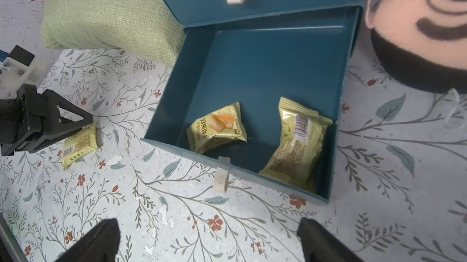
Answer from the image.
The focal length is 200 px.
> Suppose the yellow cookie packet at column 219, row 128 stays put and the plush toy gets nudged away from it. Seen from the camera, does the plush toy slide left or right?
right
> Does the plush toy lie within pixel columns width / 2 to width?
yes
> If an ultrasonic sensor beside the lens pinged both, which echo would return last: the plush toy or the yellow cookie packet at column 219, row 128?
the yellow cookie packet
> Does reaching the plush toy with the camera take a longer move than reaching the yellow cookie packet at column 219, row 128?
no
